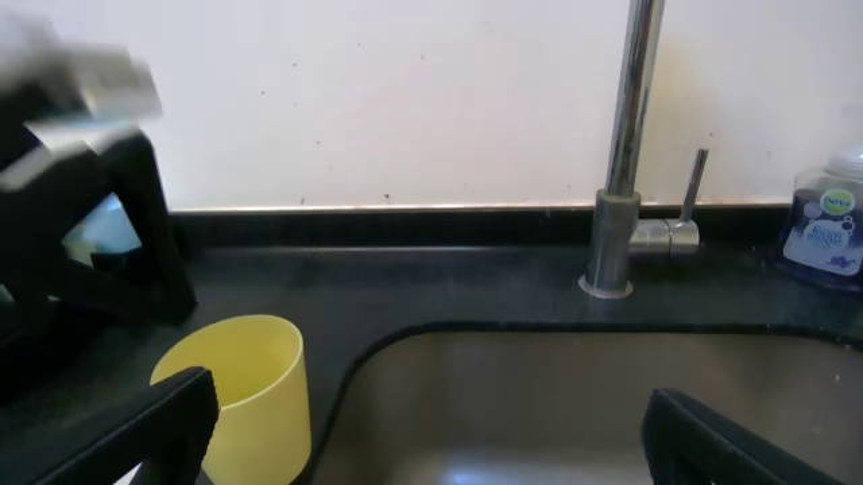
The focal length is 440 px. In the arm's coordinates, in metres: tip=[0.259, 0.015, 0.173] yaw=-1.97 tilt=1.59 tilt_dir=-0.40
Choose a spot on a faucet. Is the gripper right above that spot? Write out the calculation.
Faucet: at (625, 235)
Going straight down, the gripper lands: below the image
Offset right in the image ≈ 0.162 m
Offset up in the image ≈ 0.293 m
Image right, in the arm's axes = (cos(yaw), sin(yaw)) = (cos(-1.97), sin(-1.97)) = (-0.389, -0.921)
Image up, in the arm's axes = (-sin(yaw), cos(yaw)) = (0.921, -0.389)
Move = offset right × image right + offset up × image up = 0.162 × (-0.389, -0.921) + 0.293 × (0.921, -0.389) = (0.207, -0.263) m
Target = tip + move = (0.259, 0.015) + (0.207, -0.263) = (0.466, -0.248) m
Length of the move = √(0.207² + (-0.263)²) = 0.335 m
Lined up (within 0.02 m)? 0.335 ≥ 0.02, so no
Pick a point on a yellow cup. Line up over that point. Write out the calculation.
Yellow cup: at (247, 348)
Going straight down, the gripper lands: below the image
Offset right in the image ≈ -0.123 m
Offset up in the image ≈ 0.140 m
Image right, in the arm's axes = (cos(yaw), sin(yaw)) = (cos(-1.97), sin(-1.97)) = (-0.389, -0.921)
Image up, in the arm's axes = (-sin(yaw), cos(yaw)) = (0.921, -0.389)
Move = offset right × image right + offset up × image up = -0.123 × (-0.389, -0.921) + 0.140 × (0.921, -0.389) = (0.177, 0.059) m
Target = tip + move = (0.259, 0.015) + (0.177, 0.059) = (0.436, 0.074) m
Length of the move = √(0.177² + 0.059²) = 0.187 m
Lined up already (within 0.02 m)? 0.187 ≥ 0.02, so no
